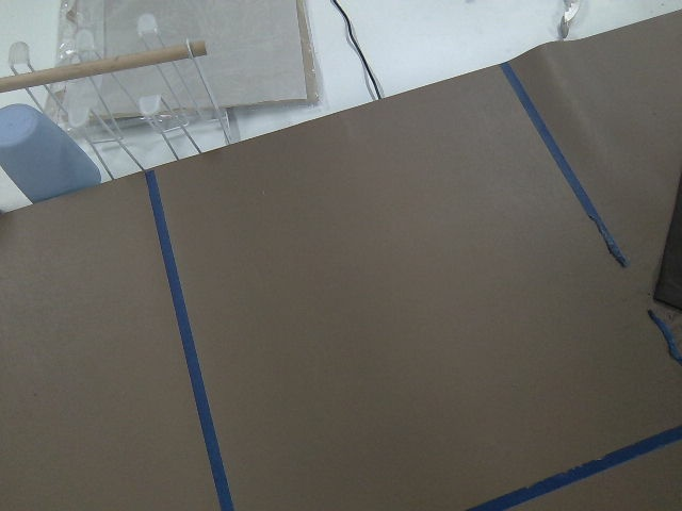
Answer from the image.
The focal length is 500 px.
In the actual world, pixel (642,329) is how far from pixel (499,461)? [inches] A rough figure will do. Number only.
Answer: 7
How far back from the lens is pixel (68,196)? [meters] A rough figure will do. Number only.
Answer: 0.50
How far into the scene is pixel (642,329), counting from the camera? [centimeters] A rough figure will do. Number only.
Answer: 44
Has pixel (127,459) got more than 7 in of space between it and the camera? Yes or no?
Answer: Yes.
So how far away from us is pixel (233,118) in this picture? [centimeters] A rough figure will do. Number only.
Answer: 65
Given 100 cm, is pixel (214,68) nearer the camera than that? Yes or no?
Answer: Yes.
